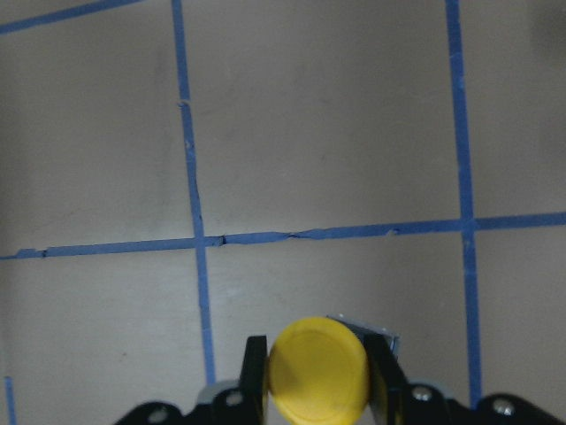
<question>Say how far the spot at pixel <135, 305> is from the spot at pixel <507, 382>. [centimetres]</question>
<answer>34.7</answer>
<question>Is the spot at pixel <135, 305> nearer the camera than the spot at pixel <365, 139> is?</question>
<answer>No</answer>
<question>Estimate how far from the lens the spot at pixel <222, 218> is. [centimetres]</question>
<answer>38.8</answer>
